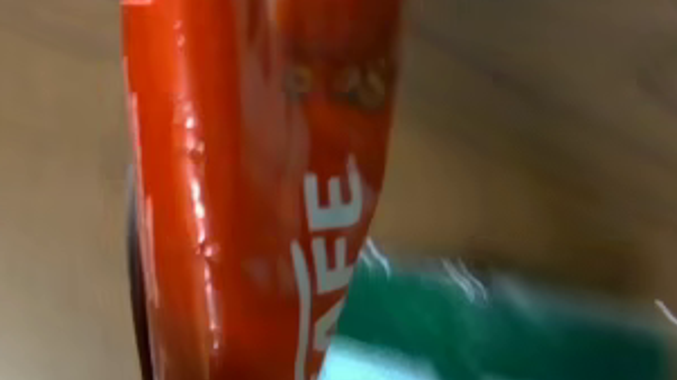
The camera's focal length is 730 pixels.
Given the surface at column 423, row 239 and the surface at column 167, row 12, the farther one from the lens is the surface at column 423, row 239.
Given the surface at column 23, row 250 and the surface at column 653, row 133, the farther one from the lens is the surface at column 653, row 133.
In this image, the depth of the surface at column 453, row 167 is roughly 34.2 cm.
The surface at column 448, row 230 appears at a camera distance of 34.0 cm.
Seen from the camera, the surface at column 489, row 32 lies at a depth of 35.0 cm.
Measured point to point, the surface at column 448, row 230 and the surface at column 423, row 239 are 1.2 cm apart.
